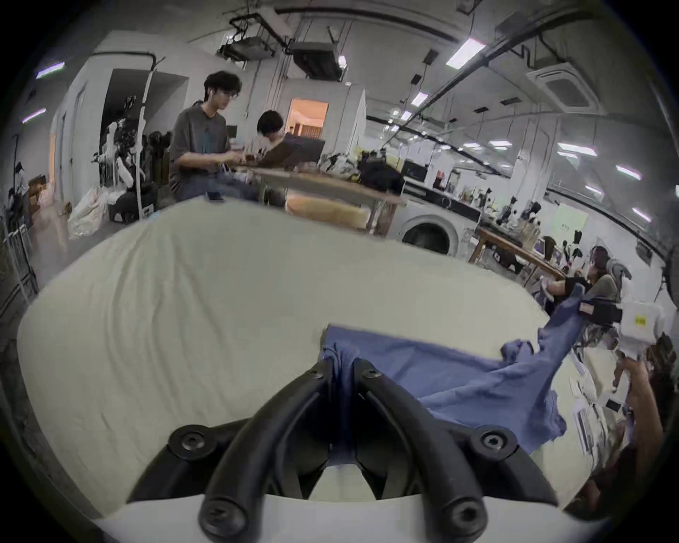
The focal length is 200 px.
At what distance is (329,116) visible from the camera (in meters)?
4.576

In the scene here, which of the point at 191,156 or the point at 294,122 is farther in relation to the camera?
the point at 294,122

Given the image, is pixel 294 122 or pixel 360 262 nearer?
pixel 360 262

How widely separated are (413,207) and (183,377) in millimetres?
1276

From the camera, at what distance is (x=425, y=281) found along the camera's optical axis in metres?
0.660

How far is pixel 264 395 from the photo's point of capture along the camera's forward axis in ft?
0.778

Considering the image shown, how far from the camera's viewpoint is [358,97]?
427.5 centimetres

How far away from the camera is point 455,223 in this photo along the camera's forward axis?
114.8 cm

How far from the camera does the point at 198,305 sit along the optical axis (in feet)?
1.066

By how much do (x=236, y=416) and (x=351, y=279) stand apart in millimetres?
426

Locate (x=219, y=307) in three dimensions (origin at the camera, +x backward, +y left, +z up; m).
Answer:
(-0.341, 0.231, -0.067)

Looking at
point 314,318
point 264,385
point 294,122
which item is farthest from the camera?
point 294,122

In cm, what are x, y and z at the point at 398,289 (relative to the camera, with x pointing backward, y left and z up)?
(-57.3, -17.3, -5.1)

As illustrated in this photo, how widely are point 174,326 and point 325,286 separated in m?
0.346

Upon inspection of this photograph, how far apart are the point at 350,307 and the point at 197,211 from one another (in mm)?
737

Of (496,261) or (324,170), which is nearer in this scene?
(324,170)

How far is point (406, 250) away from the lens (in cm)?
87.7

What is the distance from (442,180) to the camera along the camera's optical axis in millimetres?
1346

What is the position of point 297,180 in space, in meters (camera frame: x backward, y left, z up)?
(-1.027, 0.231, 0.510)

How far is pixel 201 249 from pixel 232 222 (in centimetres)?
23.3

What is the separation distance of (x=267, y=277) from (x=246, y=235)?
238 mm

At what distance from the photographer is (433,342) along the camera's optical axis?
0.410 meters

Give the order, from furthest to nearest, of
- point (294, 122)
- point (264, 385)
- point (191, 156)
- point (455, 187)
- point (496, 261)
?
point (294, 122) → point (496, 261) → point (455, 187) → point (191, 156) → point (264, 385)
